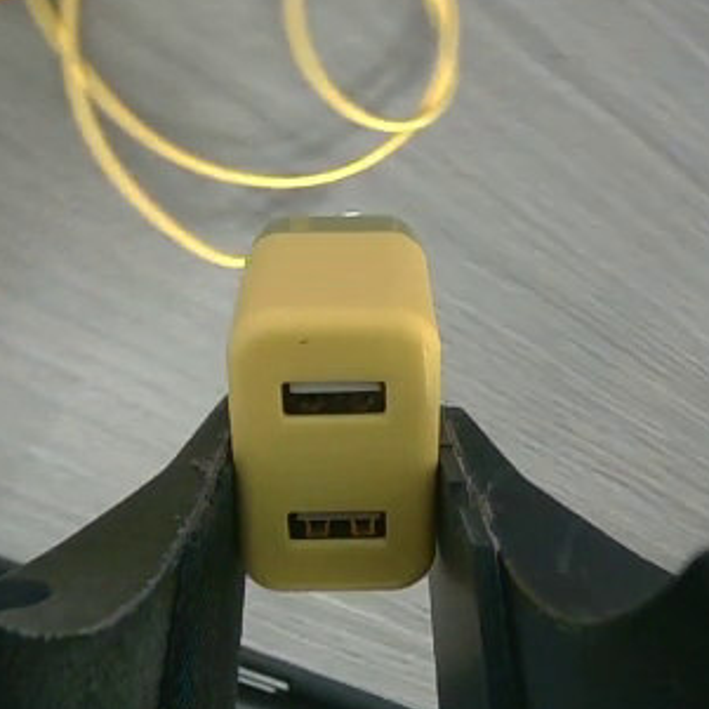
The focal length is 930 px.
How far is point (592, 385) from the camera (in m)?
0.34
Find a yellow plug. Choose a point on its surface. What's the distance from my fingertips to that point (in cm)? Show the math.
Where the fingertips would meet: at (346, 425), depth ≈ 14.9 cm
Yellow plug: at (335, 330), depth ≈ 11.0 cm
Ahead = object depth − fingertip depth = 11.0 − 14.9 = -3.9 cm
Right of the fingertips ≈ 0.0 cm
Down from the fingertips ≈ -1.6 cm
Straight-line distance = √(ahead² + right² + down²) = √((-3.9)² + 0.0² + (-1.6)²) = 4.2 cm
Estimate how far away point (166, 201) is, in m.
0.27
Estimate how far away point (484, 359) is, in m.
0.32
